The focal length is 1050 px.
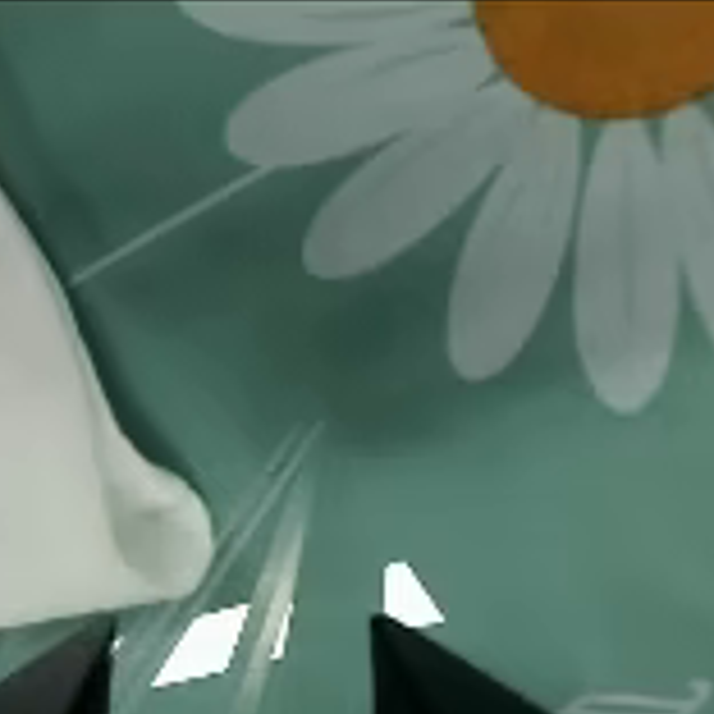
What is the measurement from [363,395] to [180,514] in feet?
0.175

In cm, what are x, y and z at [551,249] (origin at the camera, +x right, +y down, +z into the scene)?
(3.0, -1.7, 17.1)

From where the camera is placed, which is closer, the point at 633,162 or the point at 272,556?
the point at 633,162

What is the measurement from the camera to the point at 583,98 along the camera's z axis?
15.8 centimetres

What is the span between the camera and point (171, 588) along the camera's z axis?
0.232 metres

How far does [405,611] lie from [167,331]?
3.02 inches

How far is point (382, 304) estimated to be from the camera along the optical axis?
184 millimetres

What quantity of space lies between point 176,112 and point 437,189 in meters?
0.045

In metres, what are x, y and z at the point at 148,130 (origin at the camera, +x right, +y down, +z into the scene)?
(-0.035, -0.039, 0.180)

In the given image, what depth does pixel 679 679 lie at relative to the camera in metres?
0.207

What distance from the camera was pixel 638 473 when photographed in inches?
7.36

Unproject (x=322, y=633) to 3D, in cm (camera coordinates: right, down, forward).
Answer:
(-0.7, 6.1, 22.9)

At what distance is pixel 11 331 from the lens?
0.208m

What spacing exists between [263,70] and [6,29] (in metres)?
0.046

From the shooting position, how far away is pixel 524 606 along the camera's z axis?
0.209 meters

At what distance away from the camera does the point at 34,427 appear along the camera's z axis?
0.219 m

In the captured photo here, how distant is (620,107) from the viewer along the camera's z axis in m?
0.157

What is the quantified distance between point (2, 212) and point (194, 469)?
0.211 feet

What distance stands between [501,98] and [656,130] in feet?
0.073
